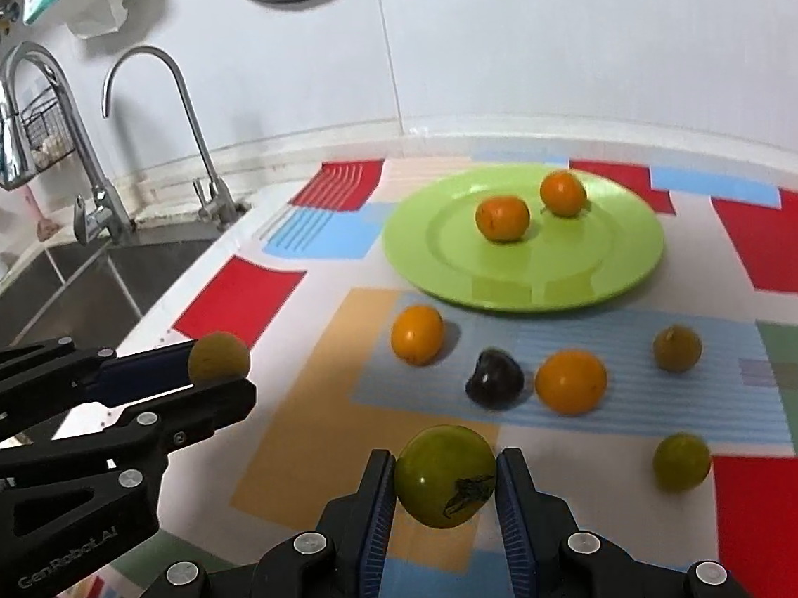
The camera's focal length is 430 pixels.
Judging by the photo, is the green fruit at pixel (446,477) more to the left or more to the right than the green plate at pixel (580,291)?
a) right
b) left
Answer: b) left
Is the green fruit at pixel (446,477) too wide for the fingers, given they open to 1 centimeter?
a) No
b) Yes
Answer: b) Yes
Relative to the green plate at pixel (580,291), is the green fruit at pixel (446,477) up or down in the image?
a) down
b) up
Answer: a) down
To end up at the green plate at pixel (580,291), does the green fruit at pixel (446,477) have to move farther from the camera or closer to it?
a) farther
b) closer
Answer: a) farther
